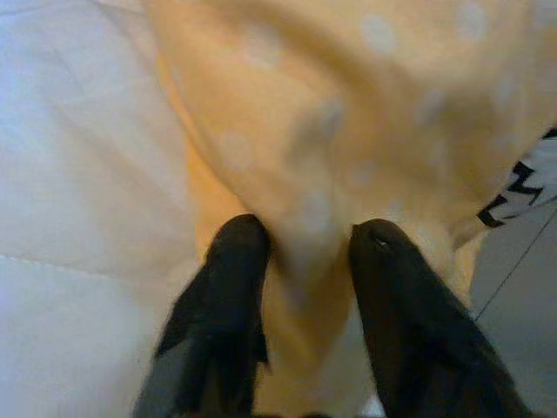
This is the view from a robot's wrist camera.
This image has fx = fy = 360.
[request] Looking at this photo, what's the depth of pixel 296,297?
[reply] approx. 9.5 cm
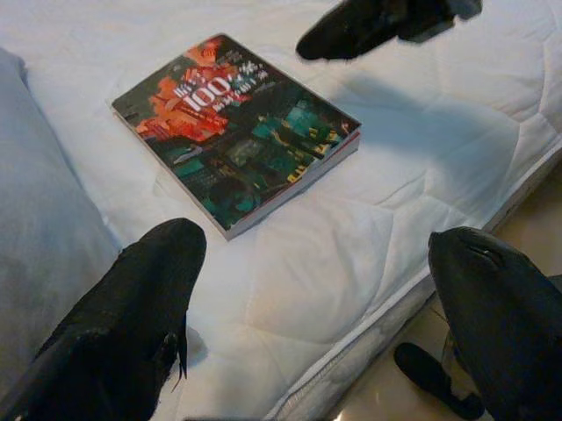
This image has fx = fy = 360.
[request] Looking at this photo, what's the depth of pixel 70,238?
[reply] approx. 19.7 cm
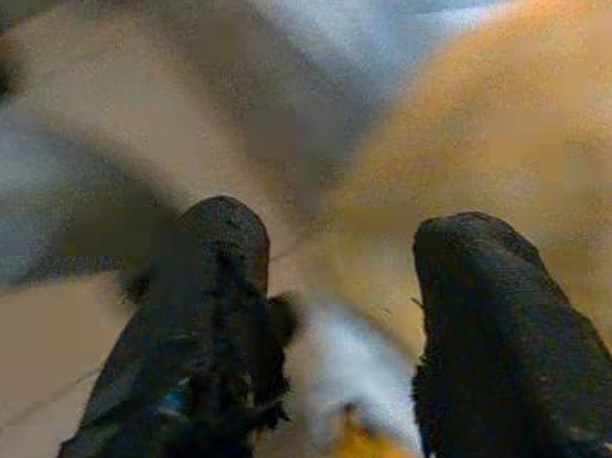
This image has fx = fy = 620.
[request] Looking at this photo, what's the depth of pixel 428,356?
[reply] approx. 9.3 cm
